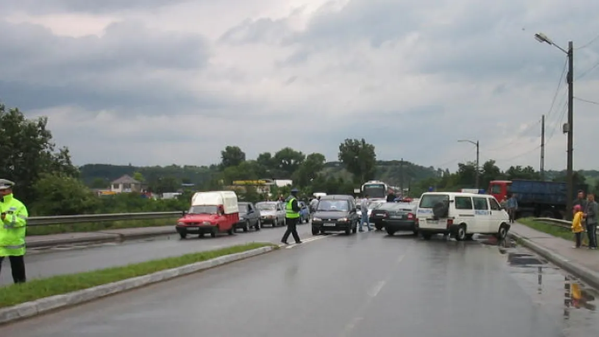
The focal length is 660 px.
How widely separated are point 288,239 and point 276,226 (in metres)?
15.9

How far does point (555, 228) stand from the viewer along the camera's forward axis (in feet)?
101

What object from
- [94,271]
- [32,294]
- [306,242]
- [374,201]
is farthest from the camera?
[374,201]

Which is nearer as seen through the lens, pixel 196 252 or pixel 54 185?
pixel 196 252

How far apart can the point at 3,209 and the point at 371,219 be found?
2639cm

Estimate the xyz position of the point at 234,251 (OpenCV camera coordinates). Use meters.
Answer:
(-1.75, 2.25, 17.73)

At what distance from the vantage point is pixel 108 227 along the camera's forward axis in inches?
1233

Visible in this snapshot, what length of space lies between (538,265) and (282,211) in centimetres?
2627

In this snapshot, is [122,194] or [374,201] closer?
[122,194]

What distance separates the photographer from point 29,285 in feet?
33.4

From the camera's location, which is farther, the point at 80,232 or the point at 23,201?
the point at 23,201

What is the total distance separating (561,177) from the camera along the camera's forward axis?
7619cm

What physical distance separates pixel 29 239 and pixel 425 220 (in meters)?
14.9

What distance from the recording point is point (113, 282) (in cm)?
1152

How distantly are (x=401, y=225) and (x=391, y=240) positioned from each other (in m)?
3.54

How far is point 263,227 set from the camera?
132 feet

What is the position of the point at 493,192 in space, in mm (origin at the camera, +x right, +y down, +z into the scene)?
(15532, 1965, 52750)

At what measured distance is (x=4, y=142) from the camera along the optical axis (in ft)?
127

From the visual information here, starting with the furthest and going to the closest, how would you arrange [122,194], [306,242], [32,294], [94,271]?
[122,194] → [306,242] → [94,271] → [32,294]

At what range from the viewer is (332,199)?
31500 mm

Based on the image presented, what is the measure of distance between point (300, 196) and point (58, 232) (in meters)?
52.4

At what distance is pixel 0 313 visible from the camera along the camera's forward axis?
8492mm

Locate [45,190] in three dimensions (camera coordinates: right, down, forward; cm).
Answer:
(-1275, 112, 3294)
